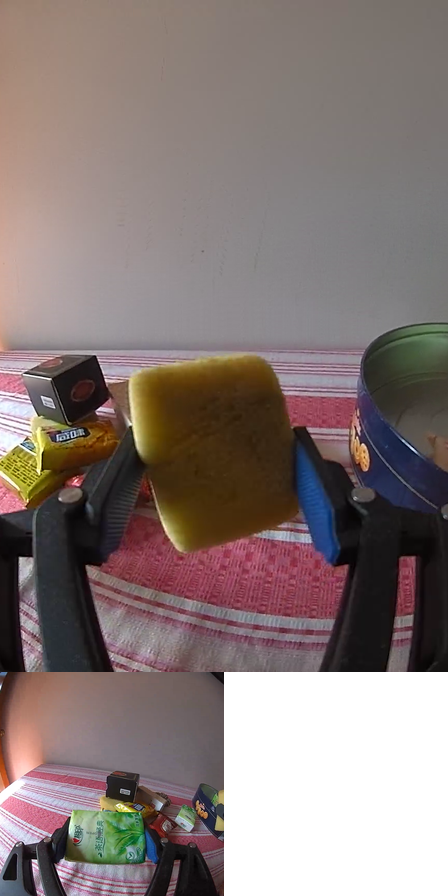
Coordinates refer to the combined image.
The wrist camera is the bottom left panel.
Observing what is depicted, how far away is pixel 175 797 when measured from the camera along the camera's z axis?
1.131 ft

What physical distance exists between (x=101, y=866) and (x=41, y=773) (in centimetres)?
40.5

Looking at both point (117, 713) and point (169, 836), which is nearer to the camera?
point (169, 836)

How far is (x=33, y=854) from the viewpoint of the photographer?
55mm

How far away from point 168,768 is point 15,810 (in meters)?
0.569

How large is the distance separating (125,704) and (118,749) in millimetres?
194

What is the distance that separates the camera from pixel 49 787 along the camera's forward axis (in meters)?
0.291

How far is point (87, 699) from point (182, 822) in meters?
0.519

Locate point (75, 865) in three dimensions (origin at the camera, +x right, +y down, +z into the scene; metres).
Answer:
(-0.055, 0.125, 0.122)

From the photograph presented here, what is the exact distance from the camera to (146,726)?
35.7 centimetres

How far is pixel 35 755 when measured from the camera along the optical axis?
1.449 ft

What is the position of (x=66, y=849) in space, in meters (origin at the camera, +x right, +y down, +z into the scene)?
(-0.040, 0.059, 0.076)

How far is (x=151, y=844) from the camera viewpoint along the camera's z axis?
7.9 cm

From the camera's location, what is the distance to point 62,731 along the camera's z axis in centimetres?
38.8

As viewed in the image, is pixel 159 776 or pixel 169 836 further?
pixel 159 776

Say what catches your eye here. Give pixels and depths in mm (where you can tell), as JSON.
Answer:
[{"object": "tan box", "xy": [150, 797], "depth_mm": 248}, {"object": "black box", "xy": [122, 784], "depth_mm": 217}, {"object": "red packet", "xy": [162, 825], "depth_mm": 188}, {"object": "sponge", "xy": [223, 798]}, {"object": "green tissue pack", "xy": [106, 837], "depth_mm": 89}, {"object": "tin", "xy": [204, 810]}]

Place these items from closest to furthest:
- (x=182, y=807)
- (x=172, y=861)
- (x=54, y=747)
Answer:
1. (x=172, y=861)
2. (x=182, y=807)
3. (x=54, y=747)

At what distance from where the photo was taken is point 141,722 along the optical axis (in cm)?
35.2
